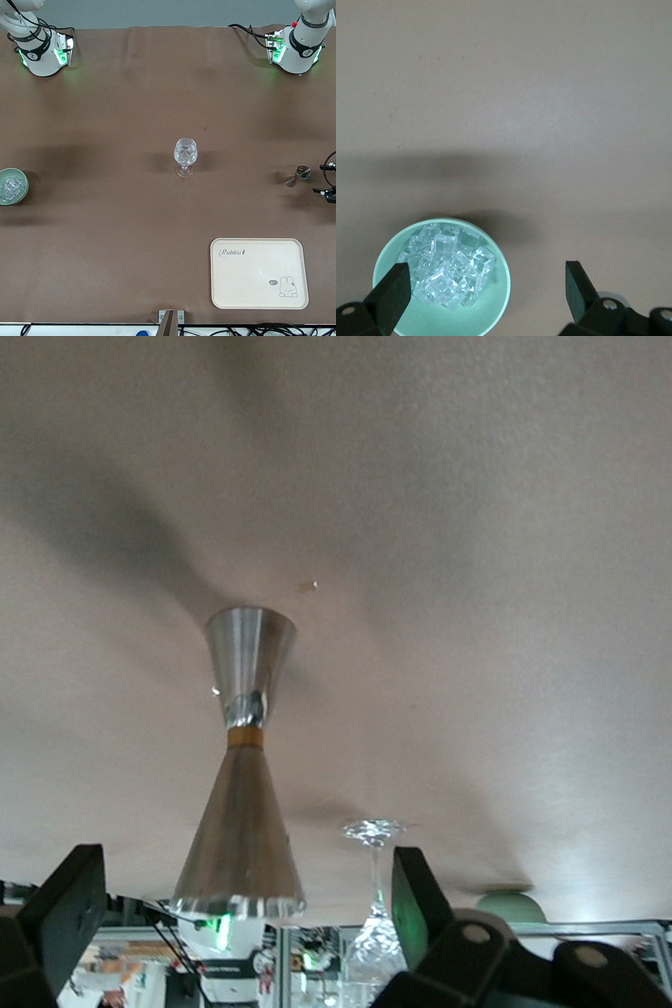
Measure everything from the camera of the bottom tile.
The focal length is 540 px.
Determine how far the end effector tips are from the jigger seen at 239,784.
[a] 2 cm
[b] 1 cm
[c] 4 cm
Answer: [c]
